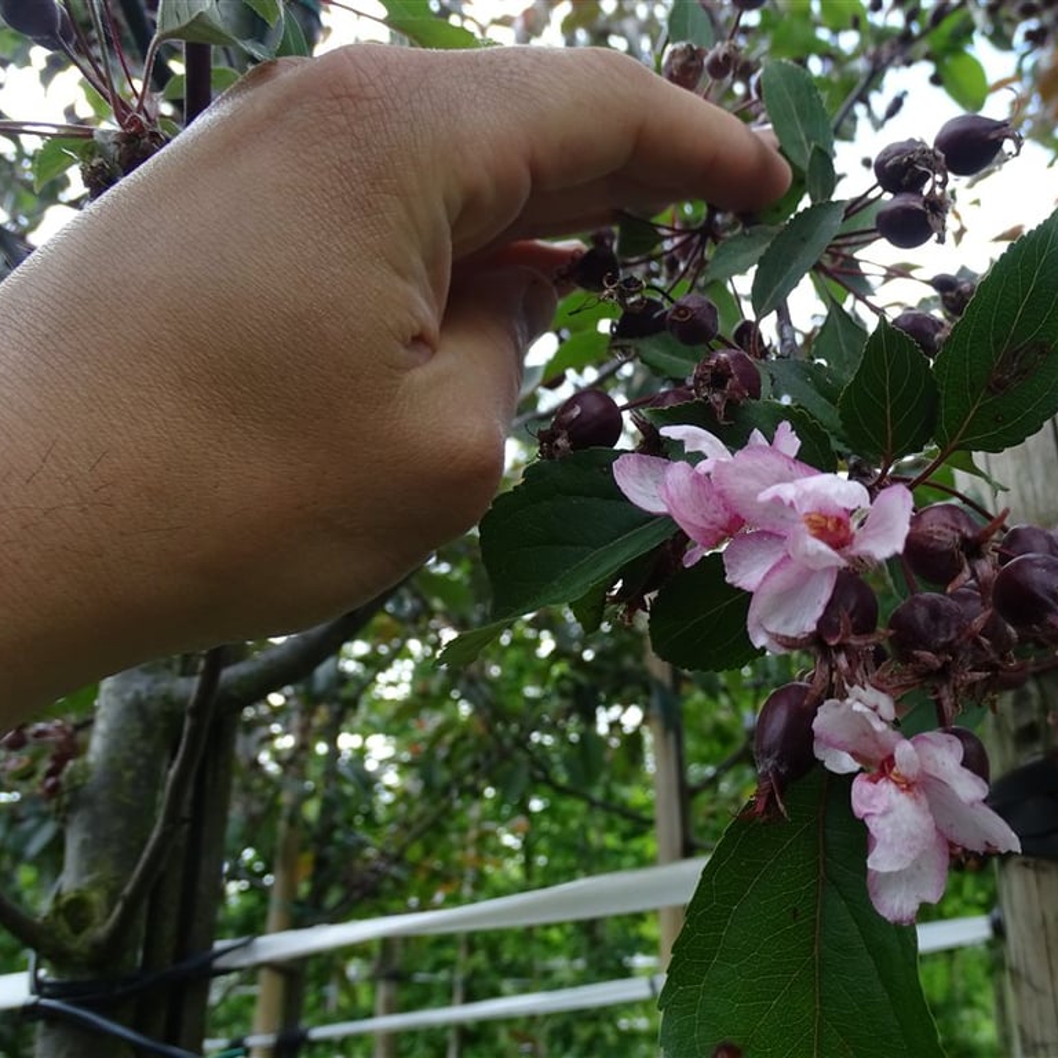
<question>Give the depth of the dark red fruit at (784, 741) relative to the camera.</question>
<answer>0.290 m.</answer>
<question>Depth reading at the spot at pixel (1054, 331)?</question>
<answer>0.301 m.</answer>
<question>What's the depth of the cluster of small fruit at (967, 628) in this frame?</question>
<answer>0.283 m.</answer>
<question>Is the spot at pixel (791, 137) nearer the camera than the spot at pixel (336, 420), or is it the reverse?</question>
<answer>The spot at pixel (336, 420).</answer>
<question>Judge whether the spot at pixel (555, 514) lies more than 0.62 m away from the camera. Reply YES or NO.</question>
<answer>NO.</answer>
